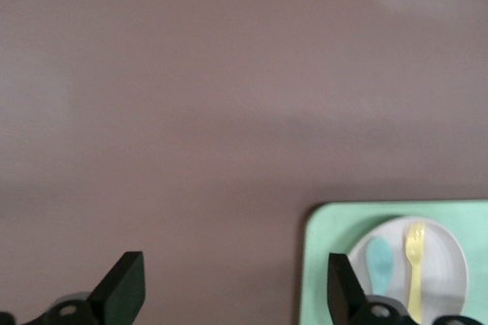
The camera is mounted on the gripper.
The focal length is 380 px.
does the plate at (445, 271) fall within 0.2 m of gripper tips
Answer yes or no.
Answer:
No
To center the gripper on the teal spoon, go left or right? Answer in a sentence.
Answer:
Aligning the TCP with the teal spoon requires a shift to the right.
i need the depth for the fork at (415, 237)
No need to be exact. Answer in a sentence.
Answer:
The fork at (415, 237) has a depth from the camera of 0.49 m.
Is the fork at (415, 237) sitting left or right of the fingertips? Answer in a sentence.
Answer:
In the photo, the fork at (415, 237) is found to the right of the gripper.
